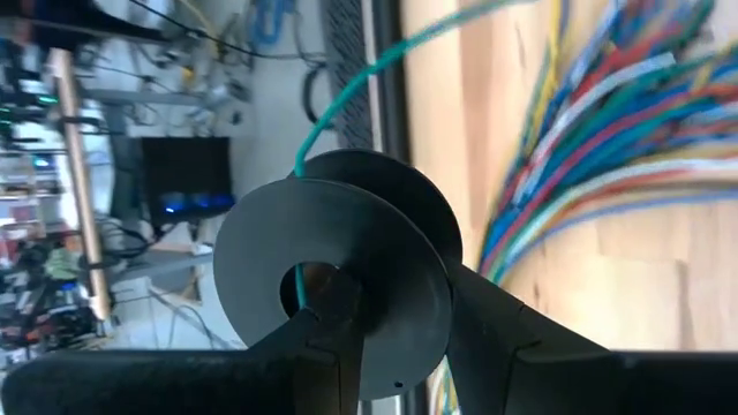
### Which object, the spot at pixel column 398, row 120 or the spot at pixel column 171, row 69, has more distance to the camera? Answer in a sentence.
It's the spot at pixel column 171, row 69.

### Which object, the spot at pixel column 93, row 167 or the spot at pixel column 604, row 241, has more distance to the camera? Answer in a sentence.
It's the spot at pixel column 93, row 167.

### Which object, the spot at pixel column 531, row 155 or the spot at pixel column 298, row 228, has more distance to the camera? Answer in a sentence.
It's the spot at pixel column 531, row 155.

### Give an estimate of the distance between the spot at pixel column 398, row 120 and the spot at pixel column 171, row 69. Tell me briefly.
roughly 3.019 metres

### What is the depth value of the spot at pixel column 270, row 247? Answer in a sentence.
It's about 0.093 metres away.

